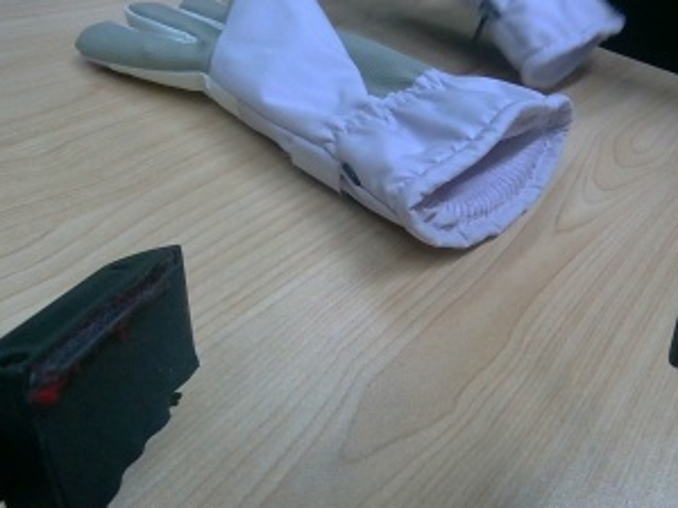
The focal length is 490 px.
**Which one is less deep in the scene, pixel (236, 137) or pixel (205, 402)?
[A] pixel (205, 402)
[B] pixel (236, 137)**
[A] pixel (205, 402)

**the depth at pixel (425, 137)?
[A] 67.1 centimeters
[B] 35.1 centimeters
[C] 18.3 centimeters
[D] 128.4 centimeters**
[C] 18.3 centimeters

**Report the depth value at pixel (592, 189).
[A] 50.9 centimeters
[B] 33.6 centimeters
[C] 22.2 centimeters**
[C] 22.2 centimeters

